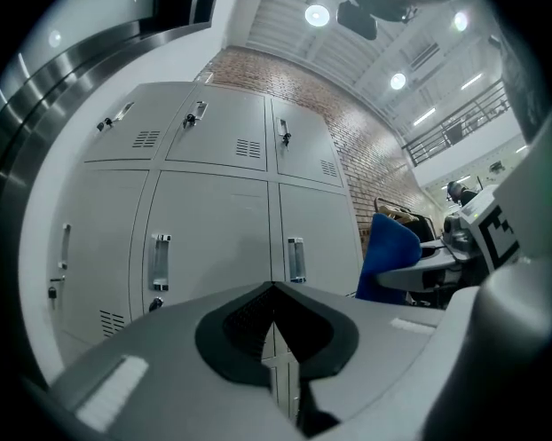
Give the depth of point [225, 226] relative to the camera. (Unit: mm) Reply in plain English.
Estimated at 270 millimetres.
At what distance from the camera does point [364, 220] appear in mm? Reply in plain English.
I'd estimate 1283 millimetres.
How far from the camera would you say point [316, 188] is in mm? Reply in plain English.
I'd say 396 millimetres.
I need to know which of point [224, 298] and point [198, 189] is farther from the camera. Reply in plain English.
Probably point [198, 189].
